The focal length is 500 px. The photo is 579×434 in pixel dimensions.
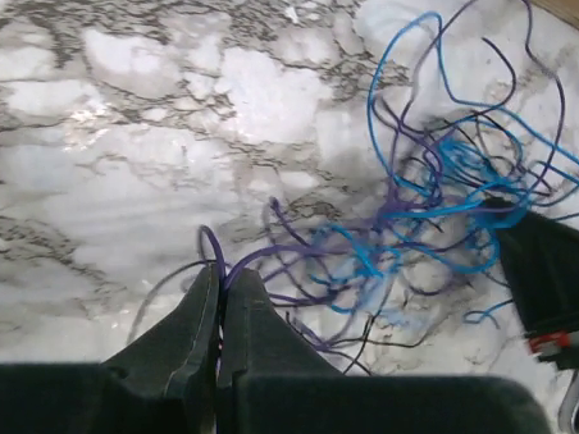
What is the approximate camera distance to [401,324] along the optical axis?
0.309 meters

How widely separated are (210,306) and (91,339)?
10.7cm

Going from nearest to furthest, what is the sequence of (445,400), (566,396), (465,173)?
(445,400)
(465,173)
(566,396)

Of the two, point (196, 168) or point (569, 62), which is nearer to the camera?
point (196, 168)

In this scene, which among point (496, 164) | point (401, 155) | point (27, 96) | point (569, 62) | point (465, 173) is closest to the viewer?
point (27, 96)

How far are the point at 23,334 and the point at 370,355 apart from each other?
190 millimetres

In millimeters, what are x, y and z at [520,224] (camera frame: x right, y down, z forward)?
(132, 4, 295)

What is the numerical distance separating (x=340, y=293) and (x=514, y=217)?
0.371 feet

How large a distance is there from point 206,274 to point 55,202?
80 millimetres

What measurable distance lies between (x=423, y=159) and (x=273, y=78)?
118 millimetres

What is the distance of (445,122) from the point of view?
1.037ft

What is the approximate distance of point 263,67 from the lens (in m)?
0.228

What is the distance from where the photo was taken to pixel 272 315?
103mm

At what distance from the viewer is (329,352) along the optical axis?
27.3 centimetres

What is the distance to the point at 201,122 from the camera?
0.211 meters

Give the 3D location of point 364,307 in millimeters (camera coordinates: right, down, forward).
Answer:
(42, 51, 287)

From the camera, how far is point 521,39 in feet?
1.184

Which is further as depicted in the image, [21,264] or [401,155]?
[401,155]

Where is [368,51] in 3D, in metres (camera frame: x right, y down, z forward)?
(0.041, -0.087, 0.269)

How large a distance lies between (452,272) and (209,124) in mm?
203

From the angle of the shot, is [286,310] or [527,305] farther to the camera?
[527,305]

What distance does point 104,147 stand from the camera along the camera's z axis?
0.611 ft

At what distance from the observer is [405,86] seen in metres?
0.290
